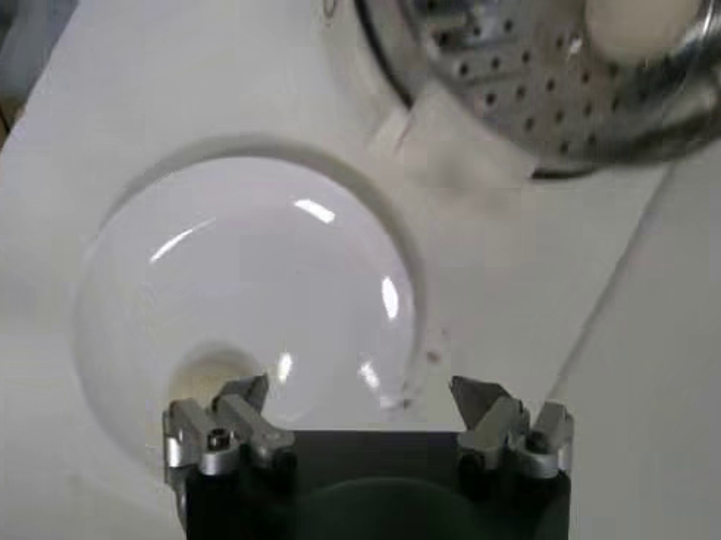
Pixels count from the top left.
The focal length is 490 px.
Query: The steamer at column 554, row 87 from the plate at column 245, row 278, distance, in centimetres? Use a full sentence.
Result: The real-world distance between the steamer at column 554, row 87 and the plate at column 245, row 278 is approximately 29.9 centimetres.
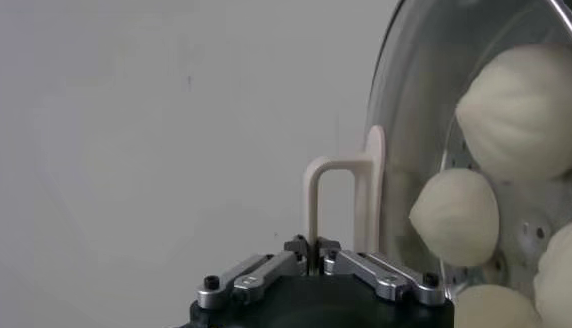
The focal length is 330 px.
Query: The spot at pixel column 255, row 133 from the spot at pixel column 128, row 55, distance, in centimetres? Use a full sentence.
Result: The real-world distance between the spot at pixel column 255, row 133 and the spot at pixel column 128, row 55 is approximately 21.2 centimetres.
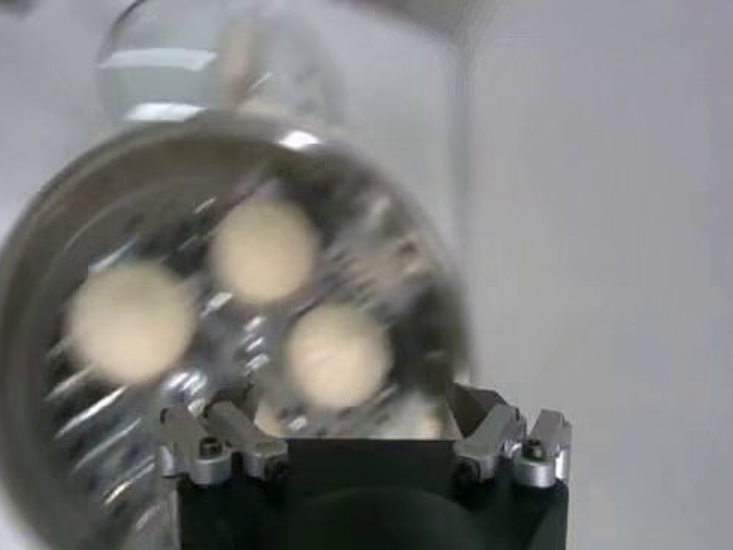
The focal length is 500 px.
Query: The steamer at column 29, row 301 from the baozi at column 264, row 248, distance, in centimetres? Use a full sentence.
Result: The real-world distance between the steamer at column 29, row 301 and the baozi at column 264, row 248 is approximately 15.3 centimetres.
